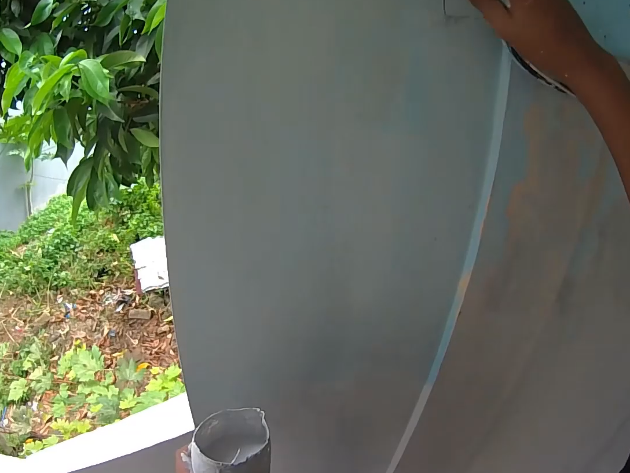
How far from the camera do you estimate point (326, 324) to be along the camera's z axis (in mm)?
500

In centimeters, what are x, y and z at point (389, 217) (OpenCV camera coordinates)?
(9.4, -2.5, 44.3)

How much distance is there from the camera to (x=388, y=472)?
72.3cm

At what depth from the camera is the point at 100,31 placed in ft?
4.033

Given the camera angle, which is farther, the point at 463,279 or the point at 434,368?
the point at 434,368

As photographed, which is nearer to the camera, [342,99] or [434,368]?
[342,99]

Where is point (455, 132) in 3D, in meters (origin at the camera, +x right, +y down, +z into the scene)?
(0.178, -0.134, 0.415)

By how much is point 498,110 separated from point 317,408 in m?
0.556

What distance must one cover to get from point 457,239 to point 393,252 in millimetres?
102

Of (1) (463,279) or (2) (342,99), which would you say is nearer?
(2) (342,99)

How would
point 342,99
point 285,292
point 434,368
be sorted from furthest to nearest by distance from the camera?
point 434,368
point 285,292
point 342,99

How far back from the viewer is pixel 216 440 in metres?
0.343

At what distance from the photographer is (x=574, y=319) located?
23.69 inches

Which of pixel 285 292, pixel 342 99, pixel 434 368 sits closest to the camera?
pixel 342 99

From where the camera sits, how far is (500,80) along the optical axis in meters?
0.388

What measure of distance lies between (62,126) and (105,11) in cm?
55.4

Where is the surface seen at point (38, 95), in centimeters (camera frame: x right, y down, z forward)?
(-86.4, -47.7, 81.5)

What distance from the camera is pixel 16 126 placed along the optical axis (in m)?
2.056

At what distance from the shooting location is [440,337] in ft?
1.812

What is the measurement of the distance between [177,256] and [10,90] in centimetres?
115.6

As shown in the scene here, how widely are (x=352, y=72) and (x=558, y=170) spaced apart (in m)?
0.359

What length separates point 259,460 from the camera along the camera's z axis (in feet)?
0.969

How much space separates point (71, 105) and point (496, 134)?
4.309 ft
